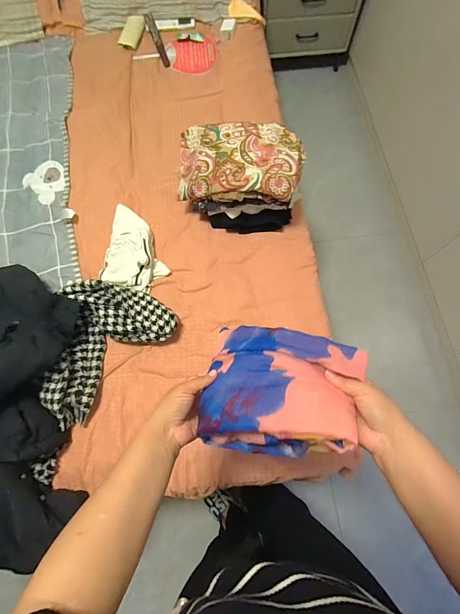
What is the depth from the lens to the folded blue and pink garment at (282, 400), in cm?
43.4
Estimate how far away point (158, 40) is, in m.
1.204
